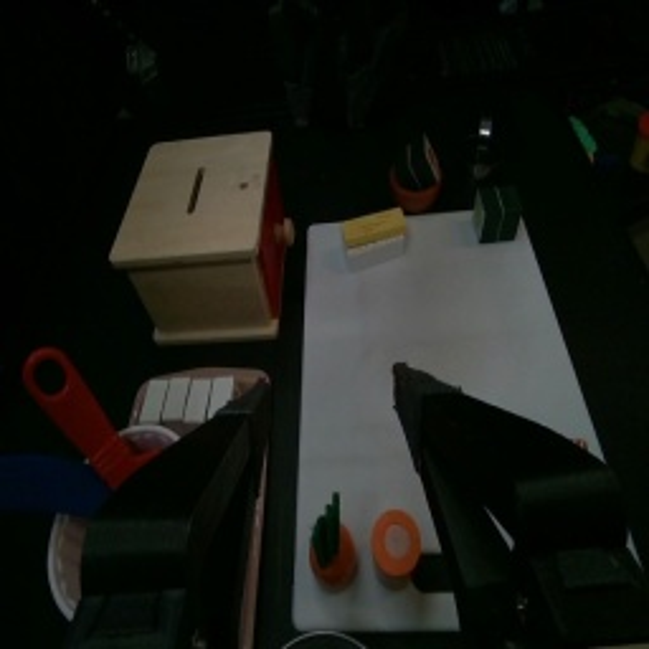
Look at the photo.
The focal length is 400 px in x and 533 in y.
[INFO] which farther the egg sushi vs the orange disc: The egg sushi.
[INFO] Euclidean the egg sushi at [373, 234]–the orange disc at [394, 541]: 22.4 cm.
